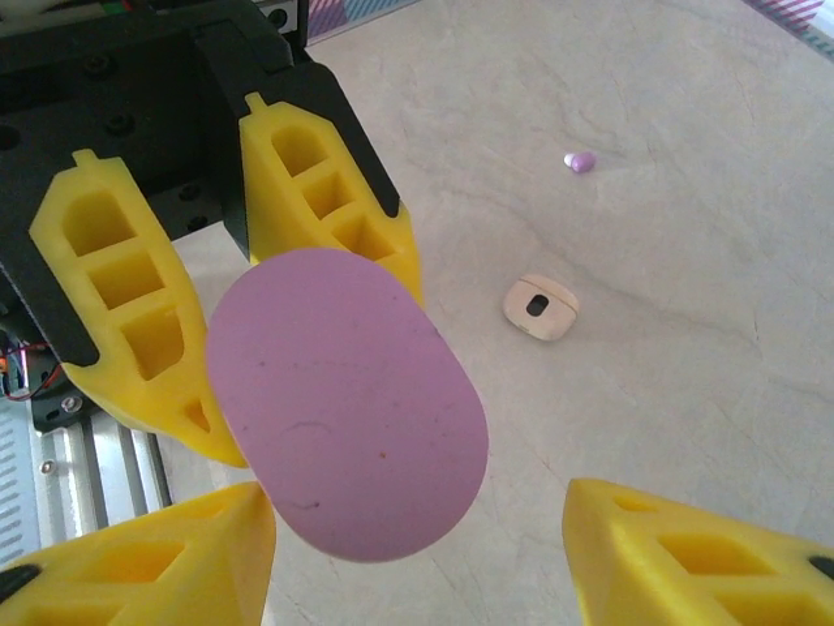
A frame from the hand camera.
(1) relative to the light purple earbud located at (580, 162), is the purple charging case located at (345, 404) left or right in the picture?
Solution: left
(2) Is the purple charging case located at (345, 404) small enough across to fit between gripper fingers set to 0.8 inches? Return a boolean.
Solution: false
(3) If the gripper picked up the light purple earbud located at (580, 162), would it bring it closer to the camera or farther from the camera to place it at the purple charging case located at (345, 404)?
Solution: closer
(4) Starting from the light purple earbud located at (580, 162), which way in the image do you go to reach the purple charging case located at (345, 404): up or down?
Solution: down
